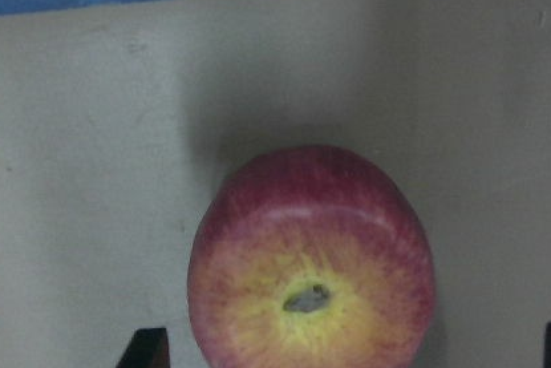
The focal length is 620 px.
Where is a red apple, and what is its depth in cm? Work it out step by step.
Pixel: (311, 284)
Edge pixels: (189, 279), (433, 279)
Size in the image = 433 - 189 = 244 px
Real size ≈ 6.8 cm
Depth = focal length × real size / size in the image = 620 × 6.8 / 244 = 17.3 cm
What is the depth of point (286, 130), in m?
0.216
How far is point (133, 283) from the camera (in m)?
0.226
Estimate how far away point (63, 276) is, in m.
0.224
